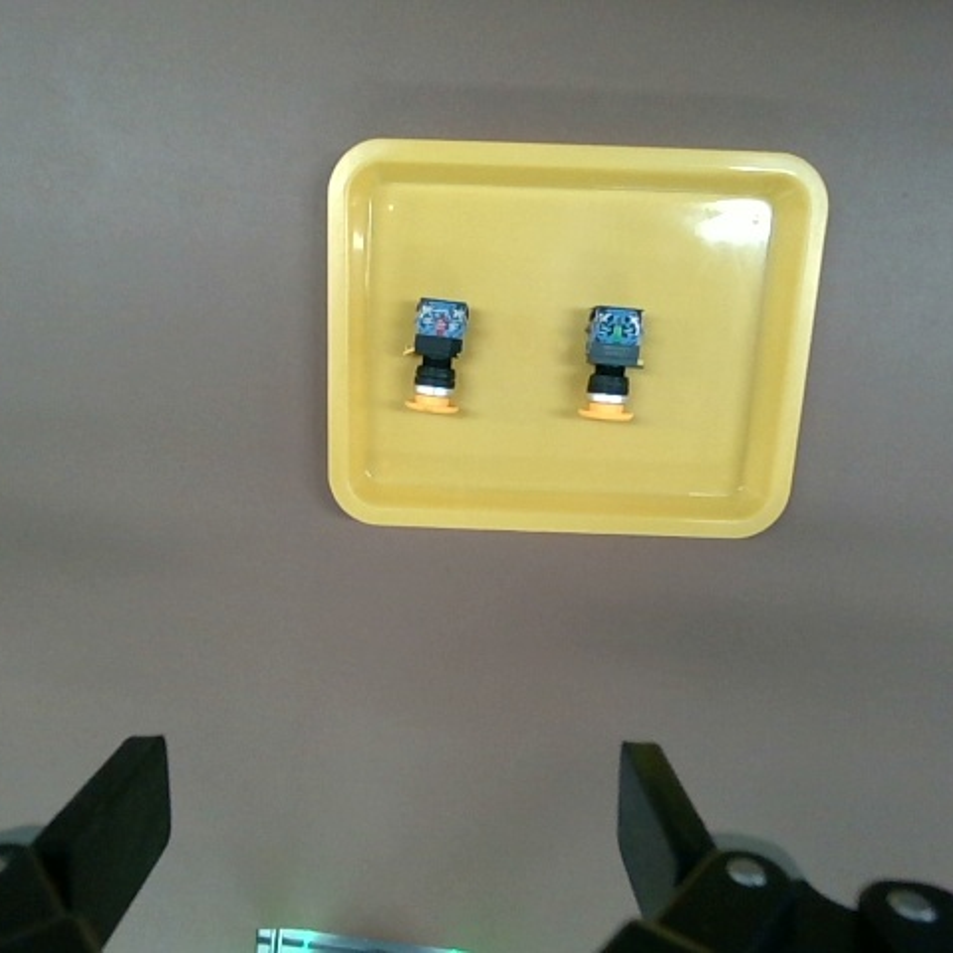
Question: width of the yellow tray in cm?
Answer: It measures about 33.1 centimetres.

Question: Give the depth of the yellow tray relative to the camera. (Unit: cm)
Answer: The depth is 54.0 centimetres.

